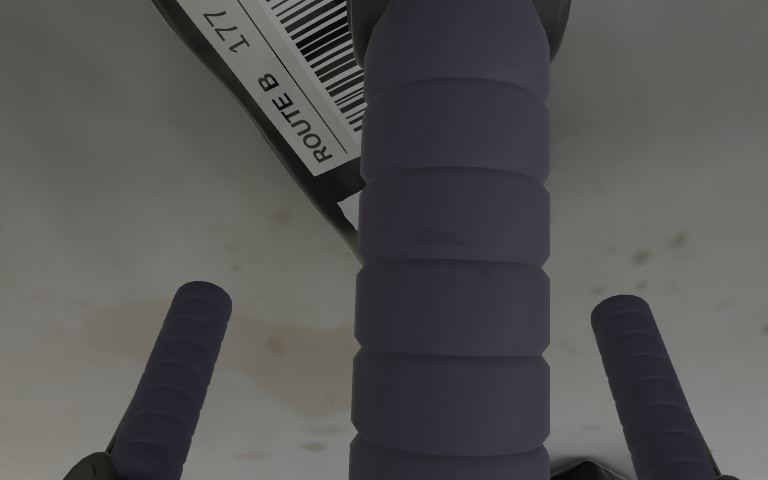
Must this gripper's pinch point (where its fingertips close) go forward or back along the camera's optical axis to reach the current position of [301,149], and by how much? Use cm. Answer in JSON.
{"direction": "forward", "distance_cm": 3.4}

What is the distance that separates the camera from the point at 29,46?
0.614 ft

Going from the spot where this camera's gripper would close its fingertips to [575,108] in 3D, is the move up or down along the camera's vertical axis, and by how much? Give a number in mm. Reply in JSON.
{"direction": "up", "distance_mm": 36}

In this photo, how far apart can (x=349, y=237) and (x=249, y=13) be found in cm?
7.2

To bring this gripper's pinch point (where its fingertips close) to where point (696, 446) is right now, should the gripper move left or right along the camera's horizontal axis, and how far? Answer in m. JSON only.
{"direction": "right", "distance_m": 0.052}

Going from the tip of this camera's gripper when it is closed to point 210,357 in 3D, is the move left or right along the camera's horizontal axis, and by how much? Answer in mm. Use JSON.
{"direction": "left", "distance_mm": 45}

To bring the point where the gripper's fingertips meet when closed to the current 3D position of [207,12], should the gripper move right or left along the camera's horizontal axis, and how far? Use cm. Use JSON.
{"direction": "left", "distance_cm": 4.7}

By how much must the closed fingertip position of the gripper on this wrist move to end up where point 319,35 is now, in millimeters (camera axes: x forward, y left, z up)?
(13, 22, 41)

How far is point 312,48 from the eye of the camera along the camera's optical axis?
145 mm

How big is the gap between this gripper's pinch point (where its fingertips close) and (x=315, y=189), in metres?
0.05

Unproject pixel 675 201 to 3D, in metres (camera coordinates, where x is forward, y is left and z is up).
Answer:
(0.221, -0.105, 0.014)

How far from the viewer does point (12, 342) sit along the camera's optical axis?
0.941ft

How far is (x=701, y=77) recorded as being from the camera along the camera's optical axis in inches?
7.42

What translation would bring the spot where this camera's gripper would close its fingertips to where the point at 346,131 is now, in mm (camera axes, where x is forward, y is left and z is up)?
(30, 17, 22)

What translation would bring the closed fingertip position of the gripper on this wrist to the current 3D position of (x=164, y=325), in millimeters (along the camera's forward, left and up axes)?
(7, 56, -26)

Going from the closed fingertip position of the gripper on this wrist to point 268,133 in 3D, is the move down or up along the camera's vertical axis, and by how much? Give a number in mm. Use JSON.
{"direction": "up", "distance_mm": 22}

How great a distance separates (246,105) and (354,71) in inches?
1.19

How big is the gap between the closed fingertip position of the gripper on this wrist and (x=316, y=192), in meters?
0.05

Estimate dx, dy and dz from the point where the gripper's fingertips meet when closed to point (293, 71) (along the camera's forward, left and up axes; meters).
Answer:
(0.019, 0.029, 0.034)

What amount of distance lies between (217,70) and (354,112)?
0.115 feet
